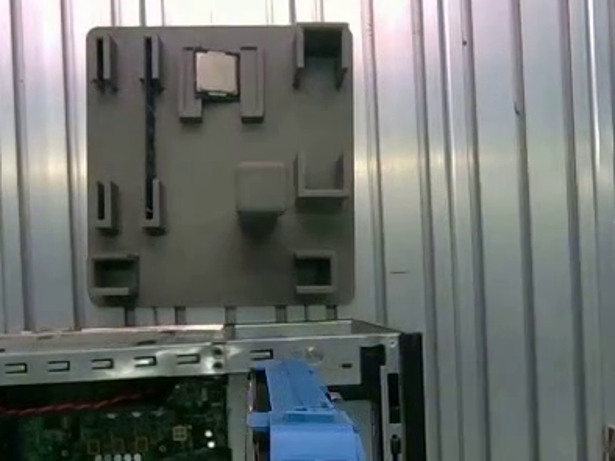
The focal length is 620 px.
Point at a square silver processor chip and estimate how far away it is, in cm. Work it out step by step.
Position in the image: (214, 66)
Edge pixels: (216, 52), (216, 97)
Size in pixels = 97 − 52 = 45 px
Physical size ≈ 3.5 cm
Depth = focal length × physical size / size in pixels = 620 × 3.5 / 45 = 48.2 cm
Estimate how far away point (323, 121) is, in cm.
48.5
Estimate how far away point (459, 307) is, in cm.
49.6
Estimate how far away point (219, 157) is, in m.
0.483
